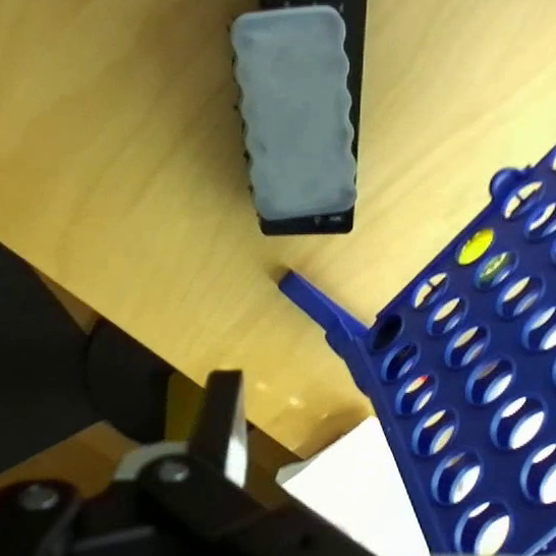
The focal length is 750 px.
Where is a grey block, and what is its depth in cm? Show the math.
Pixel: (287, 40)
Opposite edges: (285, 8), (308, 215)
Span in pixels = √((308 − 285)² + (215 − 8)²) = 208 px
True span ≈ 10.5 cm
Depth = focal length × true span ÷ span in pixels = 750 × 10.5 ÷ 208 = 37.9 cm
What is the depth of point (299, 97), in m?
0.38
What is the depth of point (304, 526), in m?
0.09
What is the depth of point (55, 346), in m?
1.29
